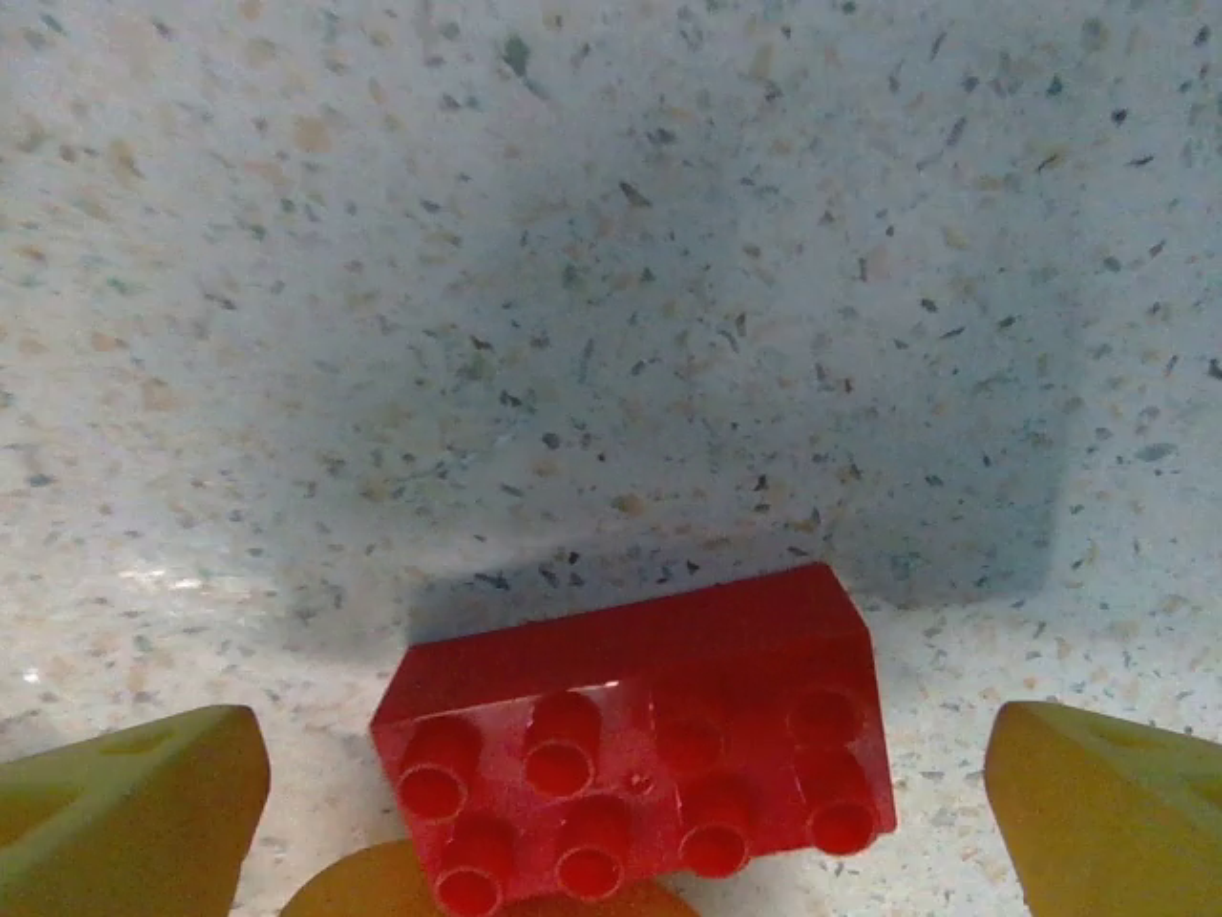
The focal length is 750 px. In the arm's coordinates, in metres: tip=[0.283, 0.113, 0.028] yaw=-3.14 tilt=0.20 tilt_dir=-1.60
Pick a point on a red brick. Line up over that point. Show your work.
Red brick: at (640, 757)
Going straight down, the gripper lands at: (624, 739)
Error right in the picture ~ 0.002 m
Error up in the picture ~ -0.003 m
Picture right, in the arm's axes = (cos(yaw), sin(yaw)) = (cos(-3.14), sin(-3.14)) = (-1.000, -0.002)
Picture up, in the arm's axes = (-sin(yaw), cos(yaw)) = (0.002, -1.000)
Move = error right * picture right + error up * picture up = 0.002 * (-1.000, -0.002) + (-0.003) * (0.002, -1.000) = (-0.002, 0.003) m
New position = tip + move = (0.283, 0.113) + (-0.002, 0.003) = (0.281, 0.116) m
Distance to move = sqrt((-0.002)**2 + 0.003**2) = 0.004 m
Already lined up (within 0.02 m)? 0.004 < 0.02, so yes
